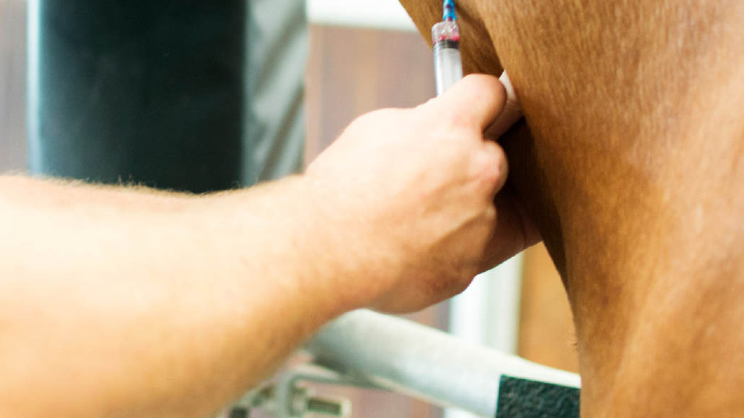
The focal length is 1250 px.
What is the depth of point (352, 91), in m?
1.637
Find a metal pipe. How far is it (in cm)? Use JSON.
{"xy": [423, 360], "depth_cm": 85.8}
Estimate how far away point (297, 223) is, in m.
0.533
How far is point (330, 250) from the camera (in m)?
0.532
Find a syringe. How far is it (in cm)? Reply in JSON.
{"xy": [454, 69], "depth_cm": 62.8}
